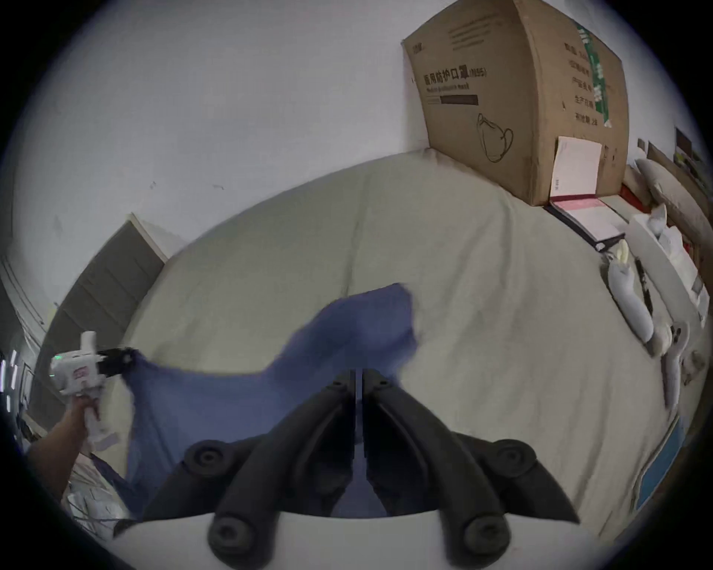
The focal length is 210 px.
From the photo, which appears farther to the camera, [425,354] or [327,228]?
[327,228]

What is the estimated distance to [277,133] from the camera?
64.9 cm

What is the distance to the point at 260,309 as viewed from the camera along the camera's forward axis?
329 mm

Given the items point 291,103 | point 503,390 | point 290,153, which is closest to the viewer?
point 503,390

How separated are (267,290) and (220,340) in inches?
4.89

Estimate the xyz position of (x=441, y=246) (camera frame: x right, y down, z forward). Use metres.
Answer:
(0.132, -0.060, 0.309)

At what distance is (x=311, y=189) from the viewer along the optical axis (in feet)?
2.315

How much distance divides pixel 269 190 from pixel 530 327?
3.187 ft

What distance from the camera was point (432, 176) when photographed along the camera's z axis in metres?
0.503

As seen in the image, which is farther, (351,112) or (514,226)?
(351,112)

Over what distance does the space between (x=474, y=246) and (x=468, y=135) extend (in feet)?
1.397

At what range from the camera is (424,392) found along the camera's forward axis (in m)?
0.181

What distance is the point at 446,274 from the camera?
270 mm

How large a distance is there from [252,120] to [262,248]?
58.8 cm

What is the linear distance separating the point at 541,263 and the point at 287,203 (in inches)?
28.26

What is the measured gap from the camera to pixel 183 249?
2.857ft

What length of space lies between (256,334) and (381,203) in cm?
37.7

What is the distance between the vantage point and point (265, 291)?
1.176 ft

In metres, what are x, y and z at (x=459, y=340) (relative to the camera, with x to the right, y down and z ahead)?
(0.111, 0.060, 0.205)

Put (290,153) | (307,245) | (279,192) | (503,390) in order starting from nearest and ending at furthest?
(503,390) < (307,245) < (290,153) < (279,192)

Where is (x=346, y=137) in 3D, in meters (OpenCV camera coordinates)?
(-0.039, -0.587, 0.705)

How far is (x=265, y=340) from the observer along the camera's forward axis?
0.281 meters
